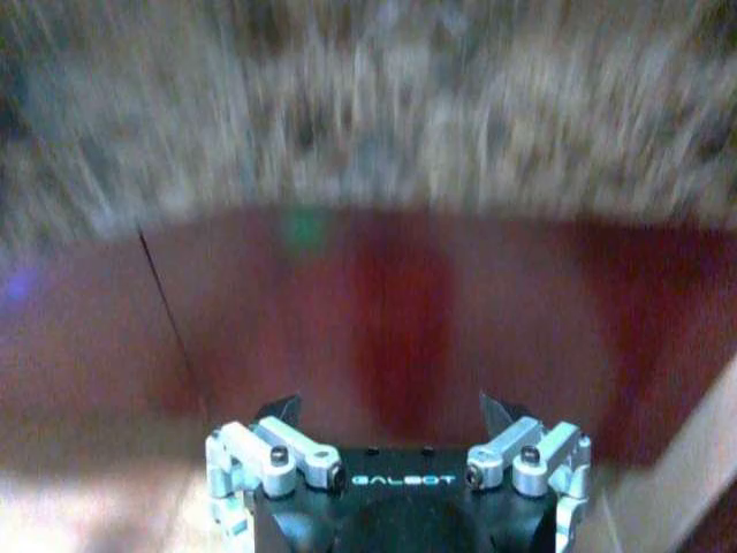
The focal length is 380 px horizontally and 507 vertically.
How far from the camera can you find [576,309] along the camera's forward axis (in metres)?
0.455
